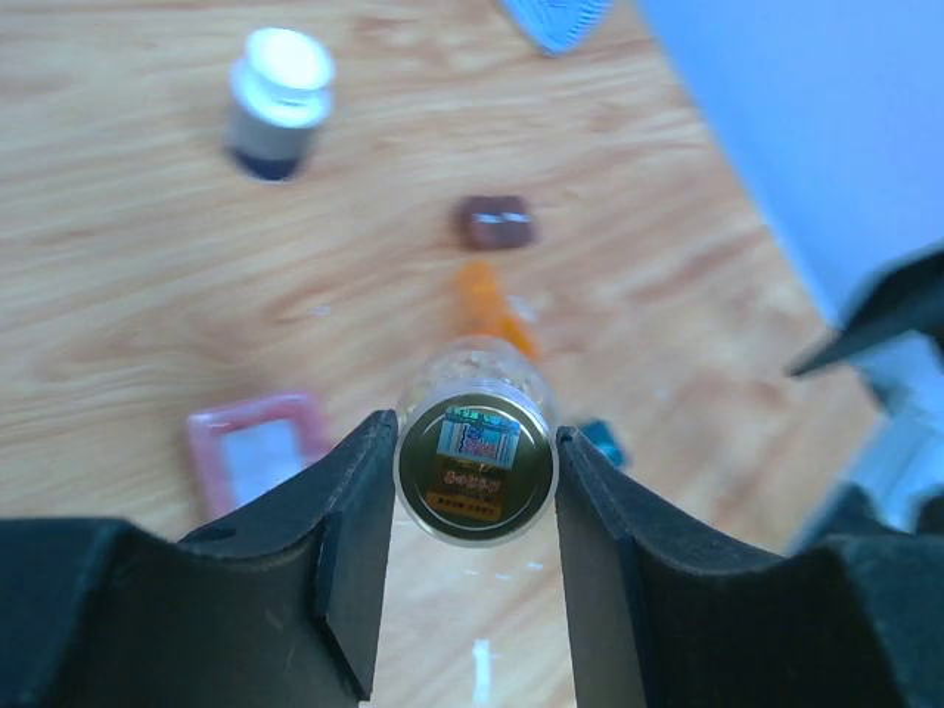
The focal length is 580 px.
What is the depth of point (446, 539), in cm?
13.7
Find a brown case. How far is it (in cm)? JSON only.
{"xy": [497, 221], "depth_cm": 43.1}
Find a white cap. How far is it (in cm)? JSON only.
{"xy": [278, 93], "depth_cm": 31.2}
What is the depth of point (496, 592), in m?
0.365
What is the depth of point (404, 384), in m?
0.380
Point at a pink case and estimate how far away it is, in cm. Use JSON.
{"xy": [258, 447], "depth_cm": 31.4}
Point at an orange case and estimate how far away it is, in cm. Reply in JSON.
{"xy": [490, 303], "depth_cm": 40.2}
